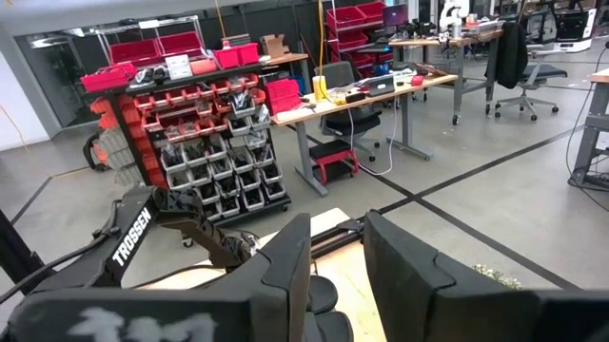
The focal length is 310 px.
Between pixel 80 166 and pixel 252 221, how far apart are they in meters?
3.487

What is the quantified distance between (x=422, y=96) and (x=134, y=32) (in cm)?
431.9

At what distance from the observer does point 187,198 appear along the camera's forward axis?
1.673ft

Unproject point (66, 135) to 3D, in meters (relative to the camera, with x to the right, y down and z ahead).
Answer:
(-4.608, -0.711, 5.849)

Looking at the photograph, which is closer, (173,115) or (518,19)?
(173,115)

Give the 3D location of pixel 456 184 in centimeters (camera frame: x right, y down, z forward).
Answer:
(127.8, 10.6, 260.3)

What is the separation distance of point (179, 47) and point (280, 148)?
1.932 meters

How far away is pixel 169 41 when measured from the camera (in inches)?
158.55

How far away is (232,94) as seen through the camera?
2.213 meters

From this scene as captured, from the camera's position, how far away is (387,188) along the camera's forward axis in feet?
8.937

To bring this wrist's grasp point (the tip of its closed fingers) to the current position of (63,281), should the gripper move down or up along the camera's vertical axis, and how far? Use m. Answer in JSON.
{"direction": "down", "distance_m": 0.091}

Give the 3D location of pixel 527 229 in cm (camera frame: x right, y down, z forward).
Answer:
(146.8, 37.9, 201.7)

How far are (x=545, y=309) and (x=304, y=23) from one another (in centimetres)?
557.8

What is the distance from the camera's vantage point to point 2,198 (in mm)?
3840

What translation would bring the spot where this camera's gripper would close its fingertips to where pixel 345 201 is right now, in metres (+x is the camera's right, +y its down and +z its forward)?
(0.333, 0.235, 2.533)

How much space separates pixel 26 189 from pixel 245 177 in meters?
3.498

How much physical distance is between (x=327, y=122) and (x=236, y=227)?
1385 millimetres

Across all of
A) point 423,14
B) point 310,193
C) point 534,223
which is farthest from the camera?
point 423,14

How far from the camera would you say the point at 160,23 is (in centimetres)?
405.3

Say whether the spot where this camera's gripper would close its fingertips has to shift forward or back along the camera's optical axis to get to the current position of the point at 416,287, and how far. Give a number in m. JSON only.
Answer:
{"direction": "back", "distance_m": 0.045}

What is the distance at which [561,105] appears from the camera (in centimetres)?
370.3

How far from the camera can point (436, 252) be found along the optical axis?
0.242 ft

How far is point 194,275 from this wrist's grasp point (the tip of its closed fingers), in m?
0.896

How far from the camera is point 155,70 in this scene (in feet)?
6.787

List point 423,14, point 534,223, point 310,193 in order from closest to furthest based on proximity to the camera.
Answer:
point 534,223 < point 310,193 < point 423,14

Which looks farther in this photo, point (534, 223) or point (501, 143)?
point (501, 143)

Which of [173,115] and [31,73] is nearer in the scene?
[173,115]
